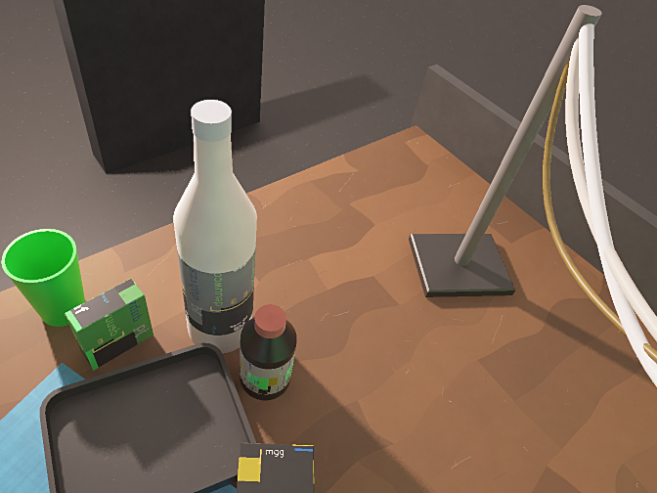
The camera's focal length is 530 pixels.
Quick one: the bottle near <267, 353> nearer the lens than the spot at pixel <208, 83>? Reply YES or NO.
YES
Checking: how far is the tray near <147, 427> from my camera right now in m?
0.525 metres
Depth difference? the spot at pixel <27, 42> vs. the spot at pixel <54, 310>. Give it in m.
1.651 metres
